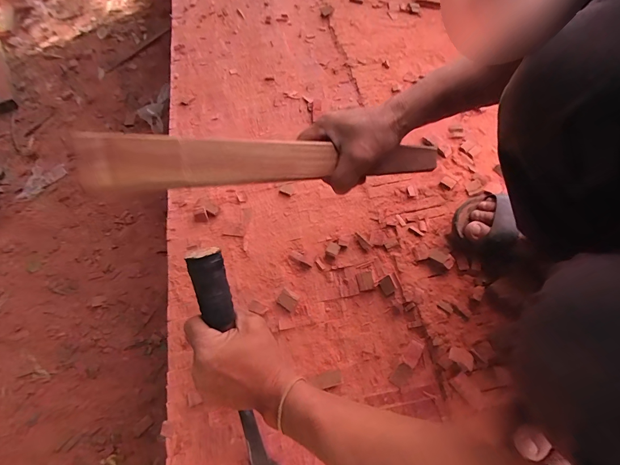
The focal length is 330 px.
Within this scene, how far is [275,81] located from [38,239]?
159.6 centimetres

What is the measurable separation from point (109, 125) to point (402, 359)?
6.683 ft

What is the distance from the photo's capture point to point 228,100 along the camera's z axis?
690mm

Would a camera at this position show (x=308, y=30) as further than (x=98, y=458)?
No

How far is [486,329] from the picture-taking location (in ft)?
1.556

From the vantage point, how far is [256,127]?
0.656 metres

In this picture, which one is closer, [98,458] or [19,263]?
[98,458]

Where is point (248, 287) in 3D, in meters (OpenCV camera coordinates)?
(-0.097, 0.088, 0.518)

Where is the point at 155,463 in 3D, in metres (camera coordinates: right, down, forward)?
(-0.568, 0.849, 1.193)

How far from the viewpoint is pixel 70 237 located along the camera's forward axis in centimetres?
161.1

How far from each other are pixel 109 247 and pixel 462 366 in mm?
1636

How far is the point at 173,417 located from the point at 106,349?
1.185 metres

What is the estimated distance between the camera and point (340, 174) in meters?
0.367

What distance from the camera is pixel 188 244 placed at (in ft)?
1.810

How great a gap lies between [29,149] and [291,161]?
7.350 feet

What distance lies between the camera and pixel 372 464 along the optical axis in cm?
25.3

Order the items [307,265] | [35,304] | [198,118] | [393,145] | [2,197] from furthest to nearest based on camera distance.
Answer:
[2,197] → [35,304] → [198,118] → [307,265] → [393,145]

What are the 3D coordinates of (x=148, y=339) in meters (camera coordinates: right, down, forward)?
(-0.691, 0.460, 1.389)

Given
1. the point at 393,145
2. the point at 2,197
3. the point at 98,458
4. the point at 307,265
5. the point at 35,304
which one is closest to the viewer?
the point at 393,145

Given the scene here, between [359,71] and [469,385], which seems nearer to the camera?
[469,385]

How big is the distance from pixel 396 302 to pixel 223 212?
1.074 ft

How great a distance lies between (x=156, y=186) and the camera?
0.316 m

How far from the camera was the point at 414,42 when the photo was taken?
2.430 ft
